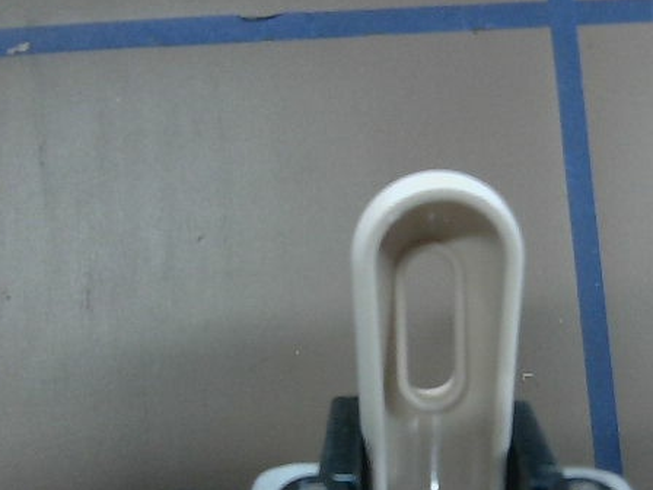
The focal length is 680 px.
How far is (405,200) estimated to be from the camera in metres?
0.128

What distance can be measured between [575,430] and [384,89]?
0.448 ft

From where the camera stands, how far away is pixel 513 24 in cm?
24.4

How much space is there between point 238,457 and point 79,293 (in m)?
0.077

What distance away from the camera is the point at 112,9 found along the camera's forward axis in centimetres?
24.8

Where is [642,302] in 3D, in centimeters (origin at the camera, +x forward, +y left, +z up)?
(23.1, -11.1, -2.0)

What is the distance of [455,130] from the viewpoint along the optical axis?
0.240m

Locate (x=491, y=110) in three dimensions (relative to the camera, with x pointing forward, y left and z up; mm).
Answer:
(240, -59, 48)

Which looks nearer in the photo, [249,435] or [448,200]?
[448,200]

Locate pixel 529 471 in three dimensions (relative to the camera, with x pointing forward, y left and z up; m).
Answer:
(0.120, -0.037, -0.041)

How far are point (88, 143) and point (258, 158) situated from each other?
5.8 cm

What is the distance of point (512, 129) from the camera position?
0.785 ft

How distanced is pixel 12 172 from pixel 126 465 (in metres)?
0.107

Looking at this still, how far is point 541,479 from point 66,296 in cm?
17.7

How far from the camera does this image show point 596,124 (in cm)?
23.9

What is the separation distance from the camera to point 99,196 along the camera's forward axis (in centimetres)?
24.1

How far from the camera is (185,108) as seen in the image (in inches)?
9.59

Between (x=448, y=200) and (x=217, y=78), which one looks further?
(x=217, y=78)

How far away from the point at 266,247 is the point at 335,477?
130 mm

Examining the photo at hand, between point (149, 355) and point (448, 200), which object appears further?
point (149, 355)

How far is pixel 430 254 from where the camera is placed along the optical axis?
23.3 cm
